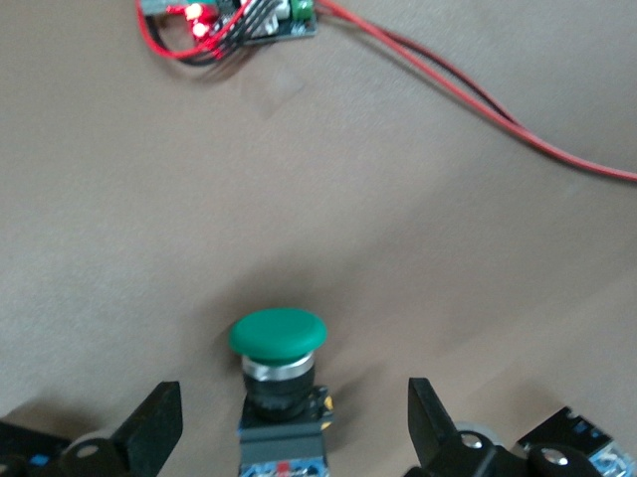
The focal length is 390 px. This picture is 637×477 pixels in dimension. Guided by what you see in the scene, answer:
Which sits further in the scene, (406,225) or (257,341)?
(406,225)

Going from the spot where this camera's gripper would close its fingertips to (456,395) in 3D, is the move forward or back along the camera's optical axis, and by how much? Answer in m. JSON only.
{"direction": "forward", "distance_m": 0.023}

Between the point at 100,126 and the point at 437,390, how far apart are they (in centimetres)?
19.0

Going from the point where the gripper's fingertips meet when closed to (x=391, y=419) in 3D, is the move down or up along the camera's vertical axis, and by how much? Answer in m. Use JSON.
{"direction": "down", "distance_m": 0.023}

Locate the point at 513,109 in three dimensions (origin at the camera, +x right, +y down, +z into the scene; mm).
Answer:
(86, -60, 172)

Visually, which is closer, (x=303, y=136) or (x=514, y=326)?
(x=303, y=136)

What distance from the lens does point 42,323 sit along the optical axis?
162mm

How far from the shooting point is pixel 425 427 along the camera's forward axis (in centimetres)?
12.5

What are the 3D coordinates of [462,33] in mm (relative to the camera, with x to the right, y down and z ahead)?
(61, -91, 166)

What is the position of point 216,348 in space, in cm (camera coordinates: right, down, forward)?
(-4.7, 4.7, 17.2)

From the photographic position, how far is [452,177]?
0.569 feet

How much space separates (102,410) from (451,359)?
16.2cm

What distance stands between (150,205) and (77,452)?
0.093 meters

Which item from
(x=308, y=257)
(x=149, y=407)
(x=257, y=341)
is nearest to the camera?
(x=149, y=407)

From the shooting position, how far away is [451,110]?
0.556 ft

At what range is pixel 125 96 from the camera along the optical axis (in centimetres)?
15.5

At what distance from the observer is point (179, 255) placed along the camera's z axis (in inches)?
6.49

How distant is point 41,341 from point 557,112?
0.250 metres

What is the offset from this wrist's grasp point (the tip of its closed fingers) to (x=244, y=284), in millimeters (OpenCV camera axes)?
(-24, -44, 5)

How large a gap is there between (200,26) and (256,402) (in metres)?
0.146

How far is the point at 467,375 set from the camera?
7.35 inches

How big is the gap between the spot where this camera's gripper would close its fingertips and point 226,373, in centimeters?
3.4

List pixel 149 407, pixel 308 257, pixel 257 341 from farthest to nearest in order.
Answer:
pixel 308 257 > pixel 257 341 > pixel 149 407

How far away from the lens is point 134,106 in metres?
0.155

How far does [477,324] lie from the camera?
18.4cm

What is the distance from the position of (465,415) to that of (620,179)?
0.448 feet

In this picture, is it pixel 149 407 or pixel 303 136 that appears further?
pixel 303 136
